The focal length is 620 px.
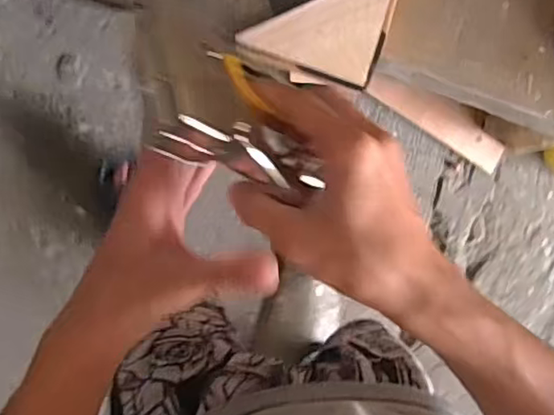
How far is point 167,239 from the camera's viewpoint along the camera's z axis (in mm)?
322

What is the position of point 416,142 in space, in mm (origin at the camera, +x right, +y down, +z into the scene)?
(321, -146, 1365)

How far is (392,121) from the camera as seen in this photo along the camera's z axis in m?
1.363

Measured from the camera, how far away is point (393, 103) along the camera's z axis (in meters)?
1.360

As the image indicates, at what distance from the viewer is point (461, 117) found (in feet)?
4.420

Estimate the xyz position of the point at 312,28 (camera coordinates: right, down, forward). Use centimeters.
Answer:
(3.3, -14.6, 51.6)

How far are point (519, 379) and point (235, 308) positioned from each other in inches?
43.08

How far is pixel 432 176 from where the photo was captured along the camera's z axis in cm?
135.3

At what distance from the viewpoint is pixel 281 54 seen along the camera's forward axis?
51.7 cm

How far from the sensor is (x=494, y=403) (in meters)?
0.325

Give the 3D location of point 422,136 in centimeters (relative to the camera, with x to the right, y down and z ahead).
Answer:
(33.6, -16.0, 137.3)

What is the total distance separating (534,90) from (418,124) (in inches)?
32.54

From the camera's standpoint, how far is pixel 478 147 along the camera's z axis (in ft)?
4.444

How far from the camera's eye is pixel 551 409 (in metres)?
0.307
